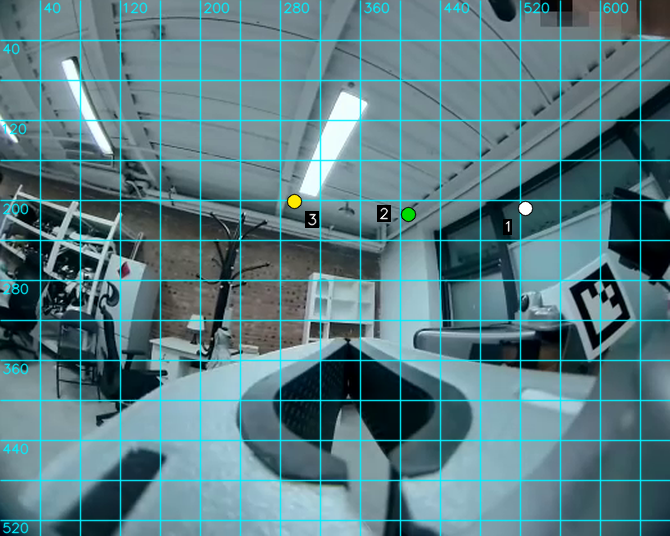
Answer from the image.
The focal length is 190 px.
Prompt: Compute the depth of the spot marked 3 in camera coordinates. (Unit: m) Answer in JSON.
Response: {"result_m": 2.74}

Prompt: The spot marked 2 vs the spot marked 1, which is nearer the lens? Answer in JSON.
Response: {"result": "spot marked 1"}

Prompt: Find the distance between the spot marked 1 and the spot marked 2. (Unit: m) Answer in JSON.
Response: {"result_m": 1.58}

